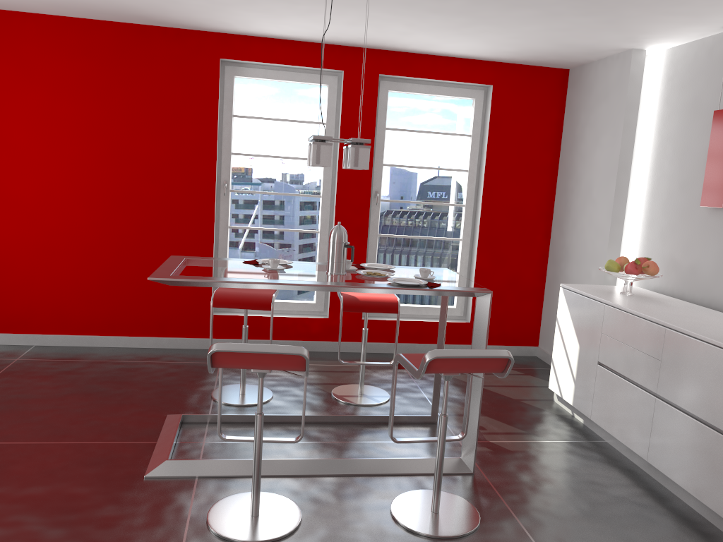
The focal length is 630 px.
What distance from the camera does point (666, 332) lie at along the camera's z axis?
3339 millimetres

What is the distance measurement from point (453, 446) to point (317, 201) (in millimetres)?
2565

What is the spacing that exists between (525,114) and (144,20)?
3220 millimetres

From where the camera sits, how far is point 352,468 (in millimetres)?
3276

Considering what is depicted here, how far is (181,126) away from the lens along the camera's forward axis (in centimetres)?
505

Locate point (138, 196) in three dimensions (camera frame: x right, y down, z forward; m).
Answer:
(-1.81, -0.60, 5.08)

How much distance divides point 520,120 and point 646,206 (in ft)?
4.53

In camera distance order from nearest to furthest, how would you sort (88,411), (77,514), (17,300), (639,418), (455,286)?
1. (77,514)
2. (455,286)
3. (639,418)
4. (88,411)
5. (17,300)

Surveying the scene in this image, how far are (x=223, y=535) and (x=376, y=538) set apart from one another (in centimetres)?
65

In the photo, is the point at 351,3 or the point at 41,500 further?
the point at 351,3

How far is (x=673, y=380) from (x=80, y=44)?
4715mm

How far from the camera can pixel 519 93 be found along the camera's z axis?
17.9 ft

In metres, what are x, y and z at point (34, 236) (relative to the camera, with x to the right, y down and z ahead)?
(-2.61, -0.27, 5.00)

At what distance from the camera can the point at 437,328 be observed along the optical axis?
566 cm

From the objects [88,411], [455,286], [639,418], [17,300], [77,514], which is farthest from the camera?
[17,300]

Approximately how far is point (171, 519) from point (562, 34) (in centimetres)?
383

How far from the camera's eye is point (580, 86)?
530 centimetres

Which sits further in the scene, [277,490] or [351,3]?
[351,3]

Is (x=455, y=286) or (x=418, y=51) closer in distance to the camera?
(x=455, y=286)

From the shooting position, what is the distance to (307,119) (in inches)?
209

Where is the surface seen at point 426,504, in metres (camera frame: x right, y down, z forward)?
(0.31, 1.11, 2.99)

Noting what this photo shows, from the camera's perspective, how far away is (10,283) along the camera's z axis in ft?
16.5

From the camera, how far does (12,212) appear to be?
494 centimetres
